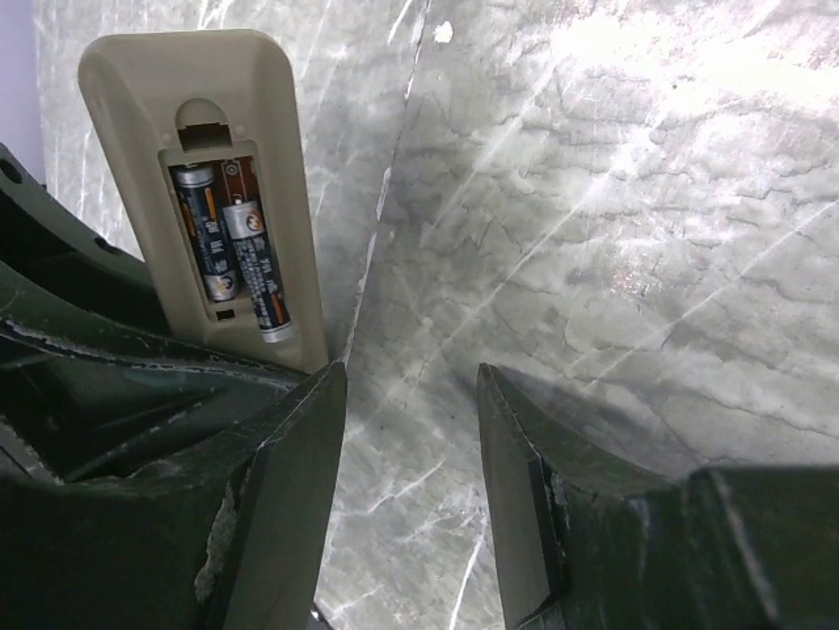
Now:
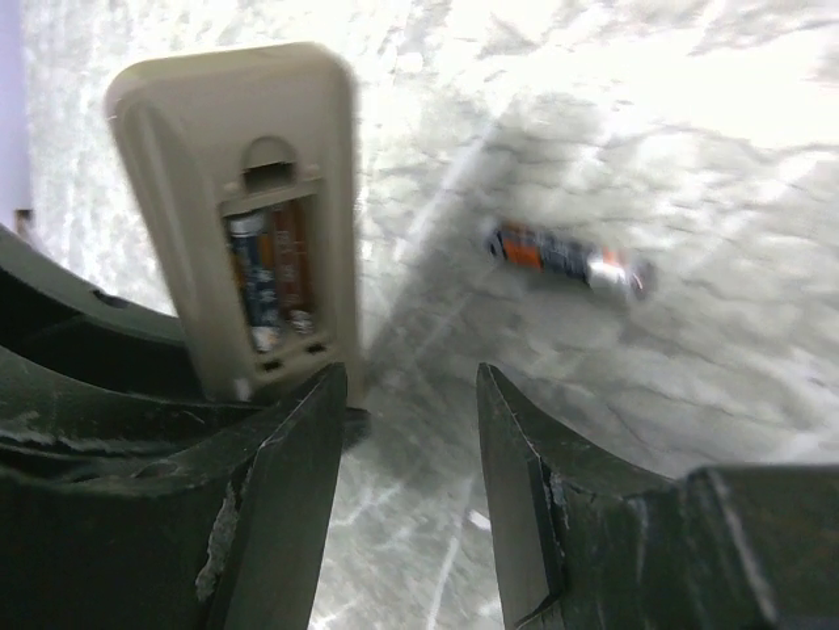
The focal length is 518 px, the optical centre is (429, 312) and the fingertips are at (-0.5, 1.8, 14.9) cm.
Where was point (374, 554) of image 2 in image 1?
[395, 546]
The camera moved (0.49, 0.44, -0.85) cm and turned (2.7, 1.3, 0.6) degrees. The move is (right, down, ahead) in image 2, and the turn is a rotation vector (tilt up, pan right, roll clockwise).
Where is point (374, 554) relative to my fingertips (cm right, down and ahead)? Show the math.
In image 1: (395, 546)
Lens distortion: small
Without the rotation = (395, 546) rotated by (-2.7, -1.3, -0.6) degrees = (385, 577)
Shift in y = 577 − 554 = 23 px
Pixels from centre = 577 − 312 = 265 px
Depth = (focal length × move down − pixels from centre × move ahead) / shift = (518 × 0.44 − 265 × (-0.85)) / 23 = (227.92 − (-225.25)) / 23 = 453.17 / 23 = 19.7 cm
Right of the camera = (x − centre x) × depth / focal length = (374 − 429) × 19.7 / 518 = -2.1 cm
Down from the camera = (y − centre y) × depth / focal length = (554 − 312) × 19.7 / 518 = 9.2 cm
Offset = (right, down, depth) − fingertips = (-2.1, 9.2, 19.7) − (-0.5, 1.8, 14.9) = (-1.6, 7.4, 4.8) cm
Would the fingertips close on that exact spot? no
